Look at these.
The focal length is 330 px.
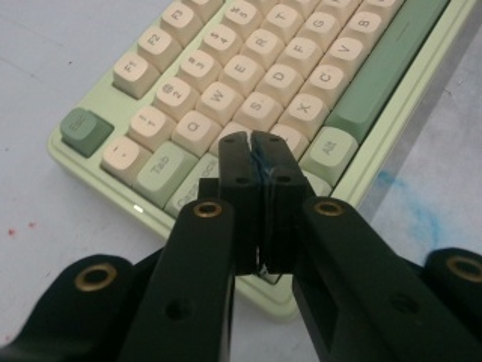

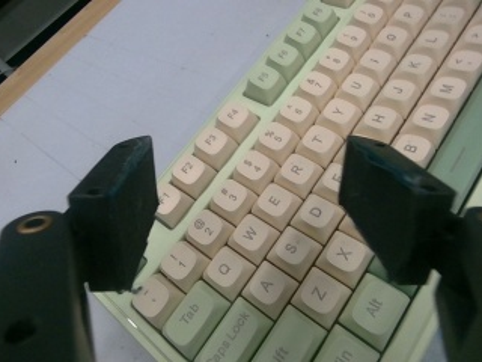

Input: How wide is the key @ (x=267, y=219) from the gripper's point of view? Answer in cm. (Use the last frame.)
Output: ~1.6 cm
